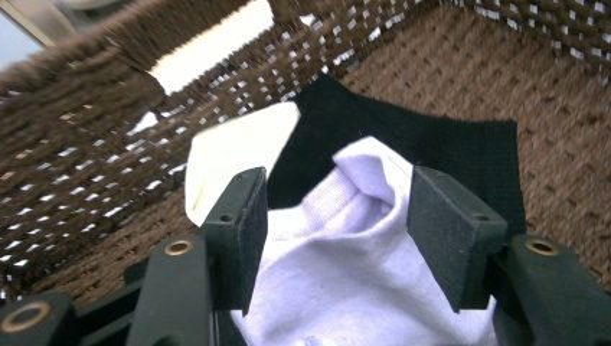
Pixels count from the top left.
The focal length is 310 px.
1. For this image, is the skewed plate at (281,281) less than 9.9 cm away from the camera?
This photo doesn't show any skewed plate.
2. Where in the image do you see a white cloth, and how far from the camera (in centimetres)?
(339,244), 12 cm
